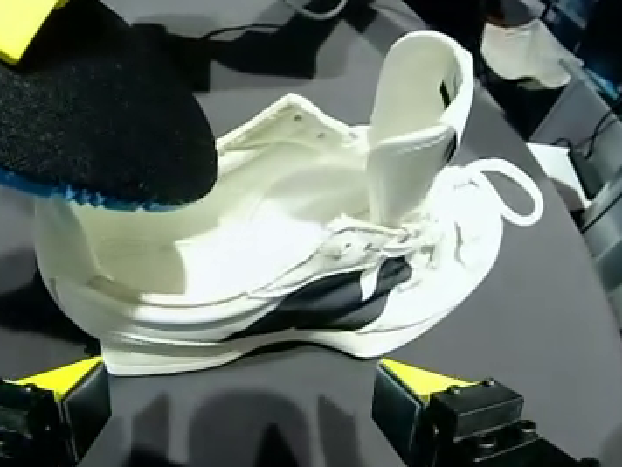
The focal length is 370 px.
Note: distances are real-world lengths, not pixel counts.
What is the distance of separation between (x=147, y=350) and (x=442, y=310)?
0.18 m

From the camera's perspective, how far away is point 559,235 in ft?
1.12

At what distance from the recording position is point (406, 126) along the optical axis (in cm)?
15.2

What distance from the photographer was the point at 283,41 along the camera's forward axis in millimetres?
416

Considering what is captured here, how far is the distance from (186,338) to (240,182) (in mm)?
79

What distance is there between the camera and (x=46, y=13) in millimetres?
60

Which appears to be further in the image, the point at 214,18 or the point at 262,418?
the point at 214,18

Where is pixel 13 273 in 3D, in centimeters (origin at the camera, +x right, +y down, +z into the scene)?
(-20.0, 2.8, 19.0)

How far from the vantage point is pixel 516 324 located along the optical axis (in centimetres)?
26.7

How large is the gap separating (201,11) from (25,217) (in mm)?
372

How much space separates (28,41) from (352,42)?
46.2 centimetres

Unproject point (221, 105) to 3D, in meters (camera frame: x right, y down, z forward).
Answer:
(-0.081, -0.119, 0.321)

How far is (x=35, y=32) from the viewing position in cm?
5.9

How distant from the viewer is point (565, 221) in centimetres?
36.0

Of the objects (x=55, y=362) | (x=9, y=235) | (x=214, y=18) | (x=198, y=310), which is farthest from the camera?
(x=214, y=18)

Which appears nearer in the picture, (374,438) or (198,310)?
(198,310)

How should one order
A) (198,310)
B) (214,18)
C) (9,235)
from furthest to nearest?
1. (214,18)
2. (9,235)
3. (198,310)

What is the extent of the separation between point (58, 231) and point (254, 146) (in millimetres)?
94

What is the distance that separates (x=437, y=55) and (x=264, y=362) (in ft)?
0.60

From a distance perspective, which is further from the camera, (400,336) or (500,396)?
(400,336)

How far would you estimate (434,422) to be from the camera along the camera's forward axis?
0.07 m

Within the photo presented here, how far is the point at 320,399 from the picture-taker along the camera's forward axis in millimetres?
204

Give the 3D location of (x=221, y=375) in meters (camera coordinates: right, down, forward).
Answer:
(-0.050, 0.082, 0.198)
